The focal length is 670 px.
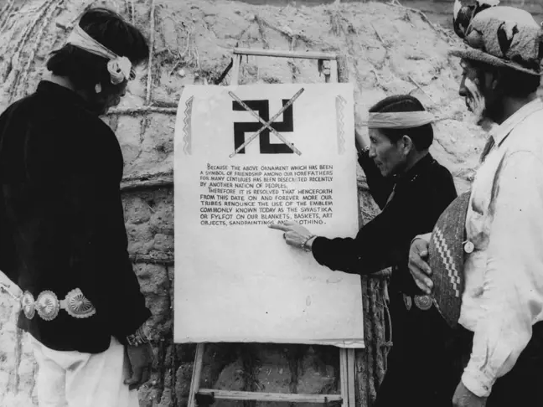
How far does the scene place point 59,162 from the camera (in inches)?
77.6

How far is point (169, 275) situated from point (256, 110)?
2.82 ft

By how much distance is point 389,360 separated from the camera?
2.49 m

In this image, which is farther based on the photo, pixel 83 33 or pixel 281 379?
pixel 281 379

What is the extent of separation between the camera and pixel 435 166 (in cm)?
246

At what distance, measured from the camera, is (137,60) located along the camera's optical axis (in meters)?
2.27

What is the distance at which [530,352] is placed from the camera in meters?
1.80

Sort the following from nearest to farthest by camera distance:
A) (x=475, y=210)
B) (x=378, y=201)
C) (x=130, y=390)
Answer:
(x=475, y=210), (x=130, y=390), (x=378, y=201)

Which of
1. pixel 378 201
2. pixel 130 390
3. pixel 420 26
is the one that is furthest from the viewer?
pixel 420 26

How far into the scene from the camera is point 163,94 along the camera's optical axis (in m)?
3.23

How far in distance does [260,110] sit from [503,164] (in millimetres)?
1331

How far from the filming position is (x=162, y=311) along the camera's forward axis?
10.1 ft

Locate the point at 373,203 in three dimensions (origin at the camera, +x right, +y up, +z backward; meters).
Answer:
(0.49, 0.00, -3.25)

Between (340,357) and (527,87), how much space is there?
4.60 feet

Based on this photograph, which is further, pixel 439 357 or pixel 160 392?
pixel 160 392

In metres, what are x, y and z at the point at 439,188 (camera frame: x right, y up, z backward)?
(0.60, 0.06, -2.40)

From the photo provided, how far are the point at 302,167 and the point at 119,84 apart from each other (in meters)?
0.91

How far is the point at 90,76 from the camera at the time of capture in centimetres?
213

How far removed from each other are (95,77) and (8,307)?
1441mm

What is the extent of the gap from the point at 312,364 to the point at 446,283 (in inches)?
47.4

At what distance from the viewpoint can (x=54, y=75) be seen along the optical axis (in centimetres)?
210

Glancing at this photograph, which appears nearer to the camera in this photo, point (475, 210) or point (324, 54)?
point (475, 210)

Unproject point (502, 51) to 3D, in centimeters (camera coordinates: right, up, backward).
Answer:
(63, 42, -185)
